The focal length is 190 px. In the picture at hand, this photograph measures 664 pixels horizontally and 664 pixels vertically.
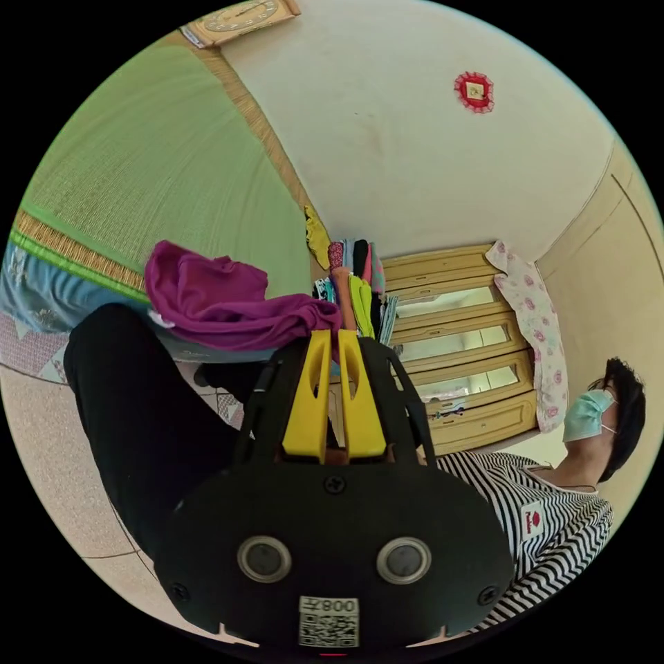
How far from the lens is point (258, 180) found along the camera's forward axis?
1.698 ft

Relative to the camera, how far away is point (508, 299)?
53.82 inches

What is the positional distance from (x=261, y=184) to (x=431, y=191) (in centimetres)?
124.6

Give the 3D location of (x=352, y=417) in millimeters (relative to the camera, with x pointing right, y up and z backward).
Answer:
(7, -31, -73)

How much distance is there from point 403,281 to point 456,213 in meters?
0.814

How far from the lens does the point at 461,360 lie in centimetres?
153.6

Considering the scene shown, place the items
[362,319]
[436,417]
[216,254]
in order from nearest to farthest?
[216,254]
[362,319]
[436,417]

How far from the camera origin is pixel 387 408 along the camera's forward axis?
0.247 ft

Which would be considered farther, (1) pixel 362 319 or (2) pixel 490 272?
(2) pixel 490 272

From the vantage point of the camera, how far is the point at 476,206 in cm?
115.5

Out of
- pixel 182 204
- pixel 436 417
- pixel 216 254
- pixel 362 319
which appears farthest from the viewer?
pixel 436 417

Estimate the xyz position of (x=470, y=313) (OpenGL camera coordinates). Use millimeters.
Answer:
(1277, 237, -1566)

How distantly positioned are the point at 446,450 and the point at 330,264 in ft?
6.178

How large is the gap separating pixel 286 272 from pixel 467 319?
166.6 centimetres

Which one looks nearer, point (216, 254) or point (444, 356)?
point (216, 254)

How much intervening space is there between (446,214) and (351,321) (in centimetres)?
136.2

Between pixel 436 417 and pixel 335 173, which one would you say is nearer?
pixel 335 173

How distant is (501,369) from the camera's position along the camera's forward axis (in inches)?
55.81

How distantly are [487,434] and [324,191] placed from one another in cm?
238.3

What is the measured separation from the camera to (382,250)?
178.2 cm

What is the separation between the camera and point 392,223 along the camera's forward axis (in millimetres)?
1423

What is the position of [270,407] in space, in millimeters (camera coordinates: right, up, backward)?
(-26, -28, -75)

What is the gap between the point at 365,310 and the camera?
0.975 metres
